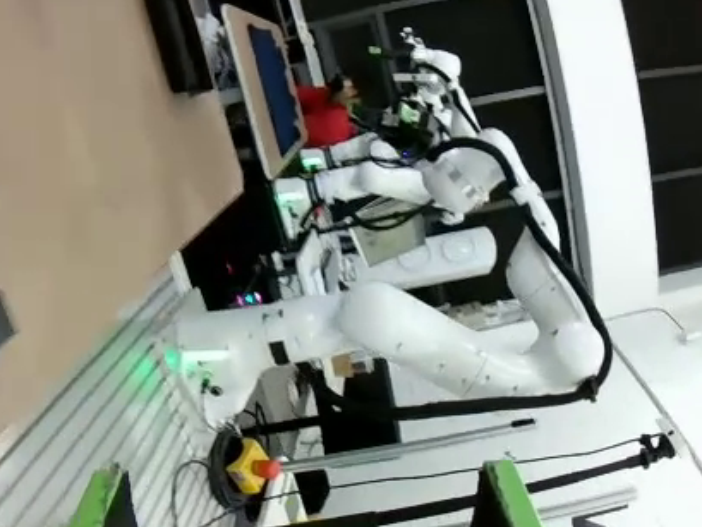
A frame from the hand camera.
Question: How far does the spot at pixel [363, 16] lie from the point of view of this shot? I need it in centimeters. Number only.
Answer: 470.5

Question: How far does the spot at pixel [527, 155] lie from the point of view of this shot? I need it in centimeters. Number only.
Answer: 513.3

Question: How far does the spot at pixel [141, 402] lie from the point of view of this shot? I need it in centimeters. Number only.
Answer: 85.4

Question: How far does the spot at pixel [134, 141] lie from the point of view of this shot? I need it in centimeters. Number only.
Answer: 68.5

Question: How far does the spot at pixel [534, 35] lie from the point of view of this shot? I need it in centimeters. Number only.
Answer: 472.7

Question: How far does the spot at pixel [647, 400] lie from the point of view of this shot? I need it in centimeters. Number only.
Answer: 390.8

